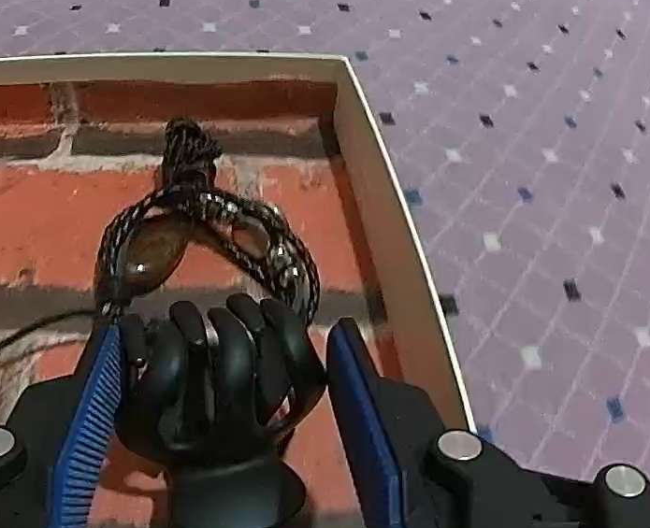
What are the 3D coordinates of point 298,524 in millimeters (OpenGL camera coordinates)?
(-4, -70, -145)

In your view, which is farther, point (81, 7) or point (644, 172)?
point (81, 7)

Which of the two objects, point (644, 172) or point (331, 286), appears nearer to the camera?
point (331, 286)

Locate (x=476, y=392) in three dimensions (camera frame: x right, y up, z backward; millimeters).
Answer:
(49, -41, -179)

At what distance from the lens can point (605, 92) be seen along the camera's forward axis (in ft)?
1.006

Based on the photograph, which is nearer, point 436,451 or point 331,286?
point 436,451

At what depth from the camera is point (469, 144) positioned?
25.6 centimetres

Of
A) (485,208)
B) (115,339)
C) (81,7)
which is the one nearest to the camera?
(115,339)

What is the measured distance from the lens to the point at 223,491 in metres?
0.119

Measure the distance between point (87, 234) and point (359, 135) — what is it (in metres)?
0.107

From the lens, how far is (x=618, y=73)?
1.071 ft

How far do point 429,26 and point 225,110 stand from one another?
15.9 centimetres

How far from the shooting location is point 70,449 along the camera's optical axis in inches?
3.05

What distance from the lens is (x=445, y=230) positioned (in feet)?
0.724

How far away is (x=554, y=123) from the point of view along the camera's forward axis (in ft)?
0.909

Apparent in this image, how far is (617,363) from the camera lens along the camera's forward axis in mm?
191

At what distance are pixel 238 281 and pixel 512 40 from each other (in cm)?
24.8

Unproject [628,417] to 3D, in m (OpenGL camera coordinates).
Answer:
(0.107, -0.055, -0.177)

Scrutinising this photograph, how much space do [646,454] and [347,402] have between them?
13.3cm

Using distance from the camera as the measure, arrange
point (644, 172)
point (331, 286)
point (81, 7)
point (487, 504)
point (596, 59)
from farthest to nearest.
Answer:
1. point (596, 59)
2. point (81, 7)
3. point (644, 172)
4. point (331, 286)
5. point (487, 504)

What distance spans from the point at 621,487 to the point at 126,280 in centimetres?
14.9

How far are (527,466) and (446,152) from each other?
0.141 m

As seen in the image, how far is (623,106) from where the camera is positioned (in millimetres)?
301
